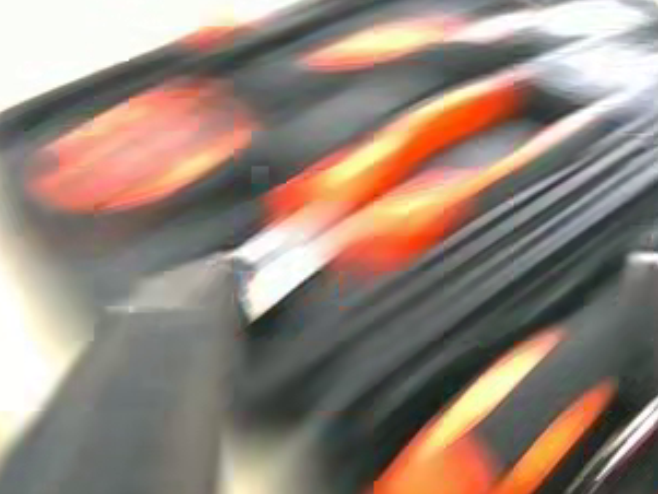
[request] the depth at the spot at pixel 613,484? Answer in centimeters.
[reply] 16.3 cm
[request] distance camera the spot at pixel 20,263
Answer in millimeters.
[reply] 250 mm
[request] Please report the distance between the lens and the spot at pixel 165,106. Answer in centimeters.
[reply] 26.4 cm
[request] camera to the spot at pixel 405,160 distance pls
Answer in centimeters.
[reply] 24.5 cm
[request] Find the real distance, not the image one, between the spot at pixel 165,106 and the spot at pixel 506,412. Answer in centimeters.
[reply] 14.8 cm
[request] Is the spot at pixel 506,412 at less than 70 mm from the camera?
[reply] no
